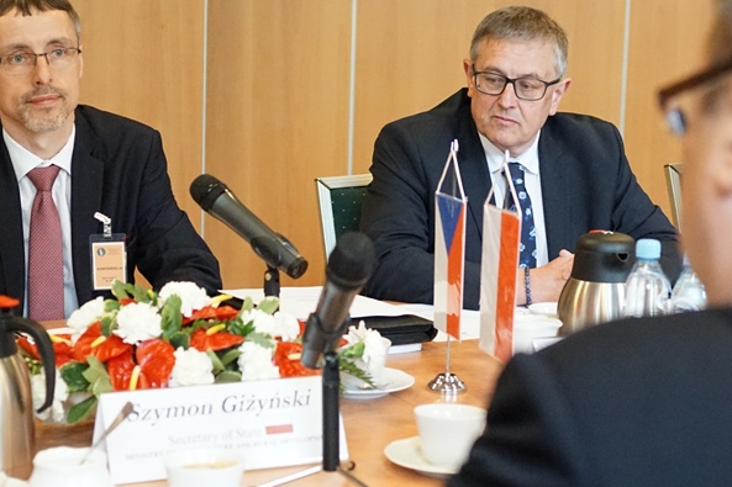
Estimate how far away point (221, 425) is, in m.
1.746
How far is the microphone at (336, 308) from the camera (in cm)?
169.0
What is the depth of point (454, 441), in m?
1.751
